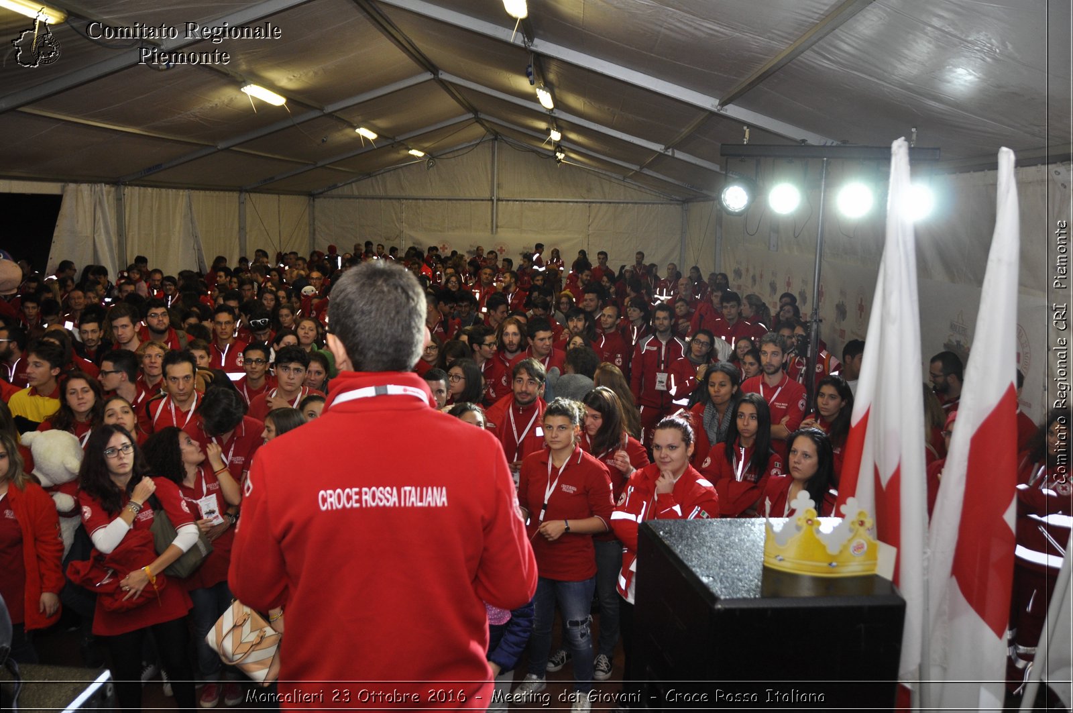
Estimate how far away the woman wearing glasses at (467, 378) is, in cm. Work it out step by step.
Edges: (465, 358), (465, 402)
True size ≈ 31.0 cm
Size in pixels = 402 − 358 = 44 px
Focal length ≈ 770 px
Depth = focal length × true size / size in pixels = 770 × 31.0 / 44 = 542.5 cm
